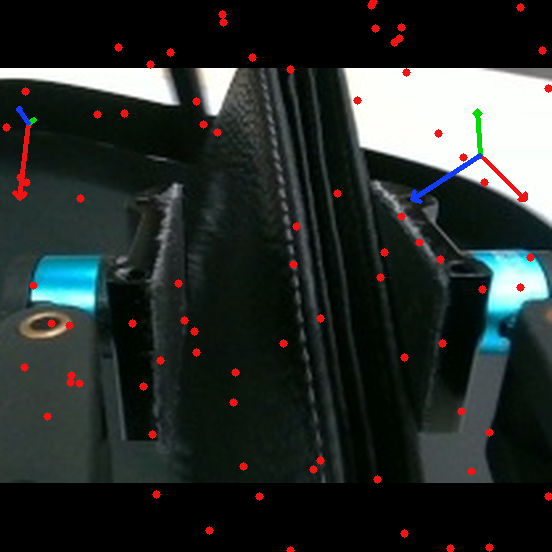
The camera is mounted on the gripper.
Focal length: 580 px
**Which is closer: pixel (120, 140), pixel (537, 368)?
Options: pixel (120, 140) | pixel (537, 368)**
pixel (537, 368)

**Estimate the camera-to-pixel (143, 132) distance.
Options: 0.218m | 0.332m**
0.218m

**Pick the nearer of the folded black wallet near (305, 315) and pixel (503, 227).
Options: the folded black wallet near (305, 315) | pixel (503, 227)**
the folded black wallet near (305, 315)

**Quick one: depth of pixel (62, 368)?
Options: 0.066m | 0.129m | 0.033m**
0.066m

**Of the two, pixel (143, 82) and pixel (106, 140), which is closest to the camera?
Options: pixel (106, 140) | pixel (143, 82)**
pixel (106, 140)

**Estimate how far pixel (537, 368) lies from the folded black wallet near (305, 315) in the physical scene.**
0.031m

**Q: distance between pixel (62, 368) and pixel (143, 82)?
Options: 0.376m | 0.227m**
0.227m

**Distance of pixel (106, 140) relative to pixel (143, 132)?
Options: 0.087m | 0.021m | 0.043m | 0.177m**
0.021m

